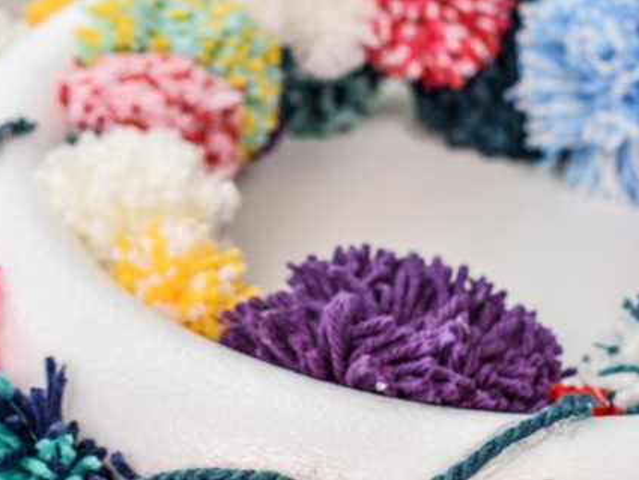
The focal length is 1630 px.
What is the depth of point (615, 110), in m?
0.588
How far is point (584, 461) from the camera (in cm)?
40.2
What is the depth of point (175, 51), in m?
0.572
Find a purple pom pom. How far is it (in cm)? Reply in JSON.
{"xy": [402, 333], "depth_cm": 44.3}
